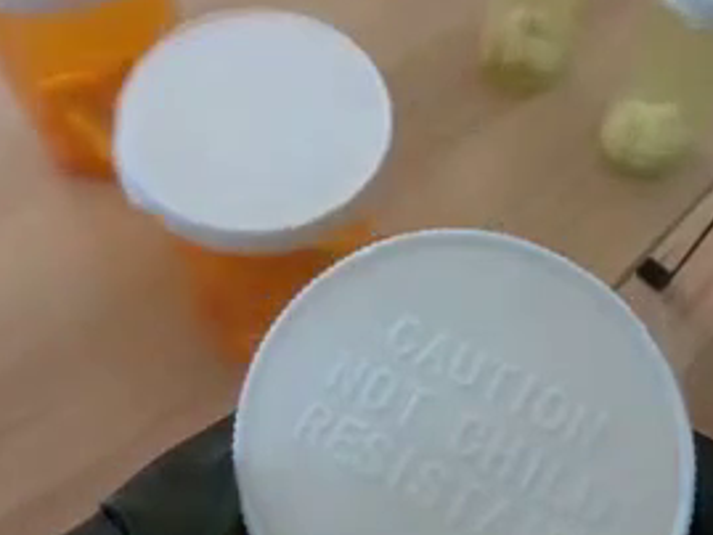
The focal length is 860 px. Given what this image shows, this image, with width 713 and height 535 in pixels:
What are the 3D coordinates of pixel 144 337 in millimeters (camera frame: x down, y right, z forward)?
(16, -47, 192)

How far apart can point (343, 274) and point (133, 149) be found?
59 millimetres

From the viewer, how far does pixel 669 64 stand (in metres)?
0.185

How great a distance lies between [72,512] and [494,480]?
0.120 meters

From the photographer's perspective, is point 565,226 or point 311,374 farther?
point 565,226

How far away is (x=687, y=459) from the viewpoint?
81 millimetres

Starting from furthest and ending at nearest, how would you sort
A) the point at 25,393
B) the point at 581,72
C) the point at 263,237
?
the point at 581,72 → the point at 25,393 → the point at 263,237

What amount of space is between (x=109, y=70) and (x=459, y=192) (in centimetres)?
8.5

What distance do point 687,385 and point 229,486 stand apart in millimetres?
303

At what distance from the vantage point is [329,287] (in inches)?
3.58

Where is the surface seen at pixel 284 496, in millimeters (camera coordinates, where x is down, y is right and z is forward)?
(22, -7, 82)

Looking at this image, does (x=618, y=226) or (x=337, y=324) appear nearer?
(x=337, y=324)

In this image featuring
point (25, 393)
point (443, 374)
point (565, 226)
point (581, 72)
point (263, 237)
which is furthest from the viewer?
point (581, 72)

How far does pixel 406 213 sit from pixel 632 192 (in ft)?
0.186

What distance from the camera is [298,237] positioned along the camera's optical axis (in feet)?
0.431

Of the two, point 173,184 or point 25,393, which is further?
point 25,393

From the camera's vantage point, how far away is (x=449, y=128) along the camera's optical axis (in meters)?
0.220

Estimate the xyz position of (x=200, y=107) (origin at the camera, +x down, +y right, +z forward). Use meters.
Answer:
(-0.026, -0.025, 0.139)

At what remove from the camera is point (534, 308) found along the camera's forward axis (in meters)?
0.088

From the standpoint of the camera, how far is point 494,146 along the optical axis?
8.56 inches

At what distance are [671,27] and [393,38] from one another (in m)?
0.082

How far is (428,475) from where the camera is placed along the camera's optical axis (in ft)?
0.268

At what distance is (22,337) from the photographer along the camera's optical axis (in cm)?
19.2
